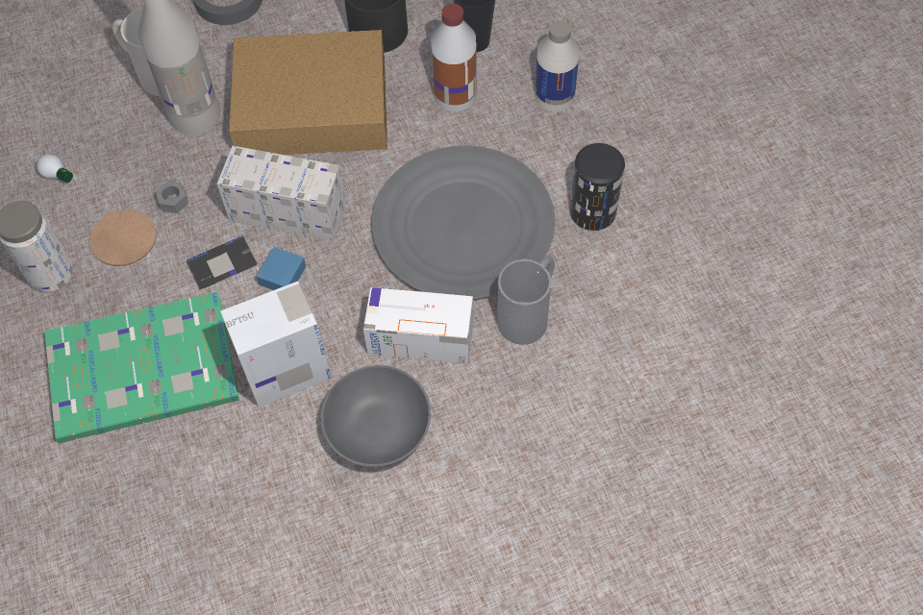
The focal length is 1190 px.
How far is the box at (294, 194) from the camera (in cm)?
162.4
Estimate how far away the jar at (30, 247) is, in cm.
151.2
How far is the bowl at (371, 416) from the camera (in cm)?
149.6
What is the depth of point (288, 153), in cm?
173.8
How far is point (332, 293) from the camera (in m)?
1.627
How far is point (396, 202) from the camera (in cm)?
168.3
